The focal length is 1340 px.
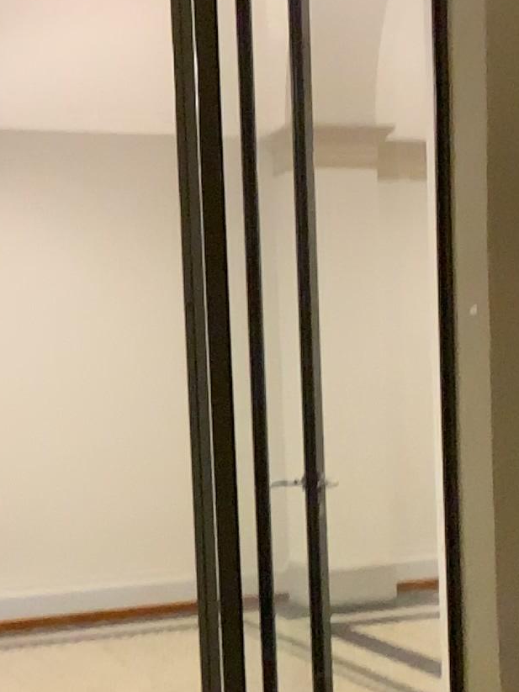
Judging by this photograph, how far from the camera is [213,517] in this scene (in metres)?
4.29

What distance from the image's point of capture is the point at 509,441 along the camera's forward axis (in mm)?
4326

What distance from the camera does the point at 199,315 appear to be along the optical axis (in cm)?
426

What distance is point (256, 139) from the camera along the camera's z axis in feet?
15.7

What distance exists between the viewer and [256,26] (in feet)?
15.7

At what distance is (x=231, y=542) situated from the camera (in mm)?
4289

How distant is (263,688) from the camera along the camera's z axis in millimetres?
4397

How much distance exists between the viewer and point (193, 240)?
428cm
